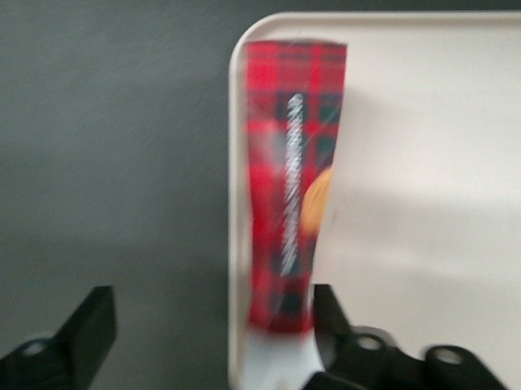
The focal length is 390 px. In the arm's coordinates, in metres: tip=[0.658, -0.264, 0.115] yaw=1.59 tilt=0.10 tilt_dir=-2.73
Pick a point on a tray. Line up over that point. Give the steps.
Tray: pixel (448, 171)
Spot straight below the gripper: (226, 230)
Offset right in the image ~ 0.145 m
Offset up in the image ~ 0.041 m
Image right, in the arm's axes = (cos(yaw), sin(yaw)) = (cos(1.59), sin(1.59)) = (-0.019, 1.000)
Image up, in the arm's axes = (-sin(yaw), cos(yaw)) = (-1.000, -0.019)
Move = offset right * image right + offset up * image up = 0.145 * (-0.019, 1.000) + 0.041 * (-1.000, -0.019) = (-0.044, 0.144) m
Goal = tip + move = (0.658, -0.264) + (-0.044, 0.144) = (0.614, -0.120) m
Length of the move = sqrt((-0.044)**2 + 0.144**2) = 0.151 m
Lined up to begin with (within 0.02 m)? 0.151 >= 0.02, so no
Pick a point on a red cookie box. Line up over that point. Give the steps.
Red cookie box: pixel (292, 181)
Spot straight below the gripper: (226, 230)
Offset right in the image ~ 0.036 m
Offset up in the image ~ 0.045 m
Image right, in the arm's axes = (cos(yaw), sin(yaw)) = (cos(1.59), sin(1.59)) = (-0.019, 1.000)
Image up, in the arm's axes = (-sin(yaw), cos(yaw)) = (-1.000, -0.019)
Move = offset right * image right + offset up * image up = 0.036 * (-0.019, 1.000) + 0.045 * (-1.000, -0.019) = (-0.046, 0.035) m
Goal = tip + move = (0.658, -0.264) + (-0.046, 0.035) = (0.612, -0.229) m
Length of the move = sqrt((-0.046)**2 + 0.035**2) = 0.058 m
Lined up to begin with (within 0.02 m)? 0.058 >= 0.02, so no
